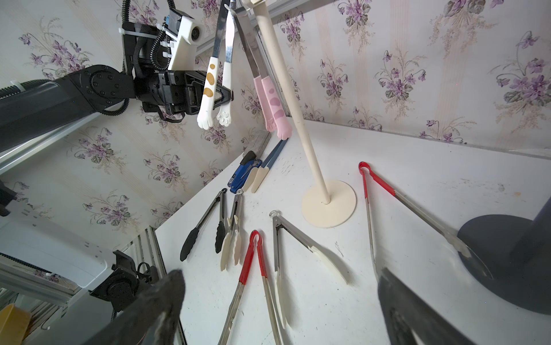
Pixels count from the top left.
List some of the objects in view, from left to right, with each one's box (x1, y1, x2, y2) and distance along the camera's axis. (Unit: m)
black tongs: [180, 188, 227, 261], 0.571 m
metal tongs beige tips: [220, 189, 243, 271], 0.549 m
beige stand: [243, 0, 356, 228], 0.485 m

